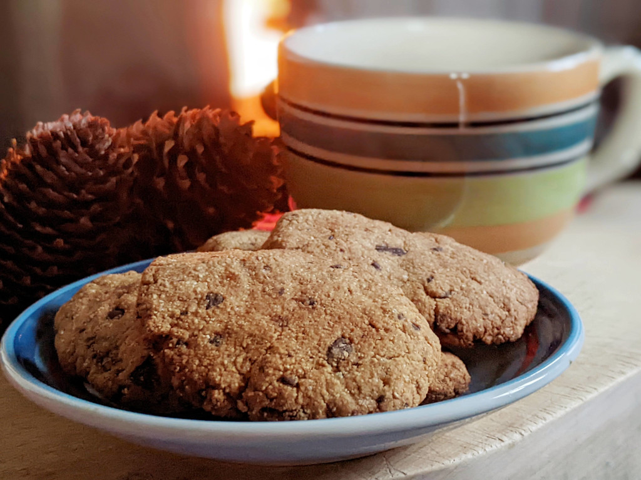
depth from camera for pixel <606, 326>
(in millimeters) approx. 336 millimetres
distance from the stack of cookies at <293, 320> to the pine cone at <203, 176>, in millimeters? approx. 89 millimetres
How far away from the viewer does the stack of cookies at <293, 320> sit, in millimeters? approx. 249 millimetres
Range to the cookie with chocolate chip at <285, 337>, in millimeters? approx. 245 millimetres
Find the distance between the cookie with chocolate chip at <285, 337> and the mug rim at <519, 67>. (in millimeters) approx. 133 millimetres
Who's farther from the camera here, pixel <320, 373> or pixel <335, 225>? pixel <335, 225>
Not the pixel distance, the real one: how far is pixel <335, 225> from pixel <606, 326>, in millimeters? approx. 110 millimetres
